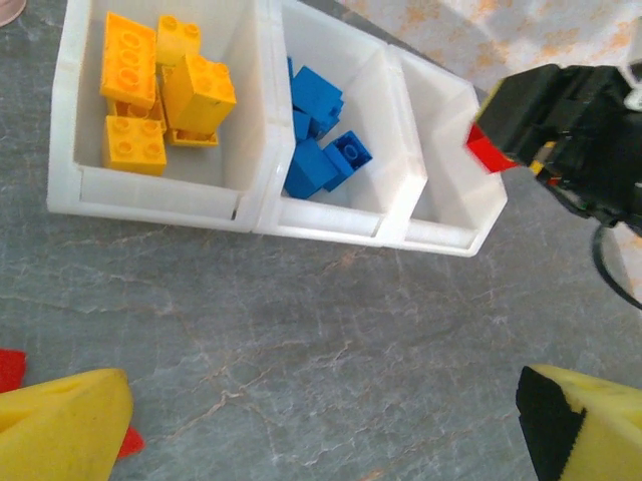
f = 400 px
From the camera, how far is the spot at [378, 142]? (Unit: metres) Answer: Its depth is about 0.341 meters.
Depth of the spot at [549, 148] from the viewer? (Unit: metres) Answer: It's roughly 0.240 meters from the lens.
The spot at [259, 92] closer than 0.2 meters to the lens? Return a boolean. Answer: False
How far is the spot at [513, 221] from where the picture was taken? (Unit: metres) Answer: It's 0.518 meters away.
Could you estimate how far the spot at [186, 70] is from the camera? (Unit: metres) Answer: Maybe 0.250 meters.
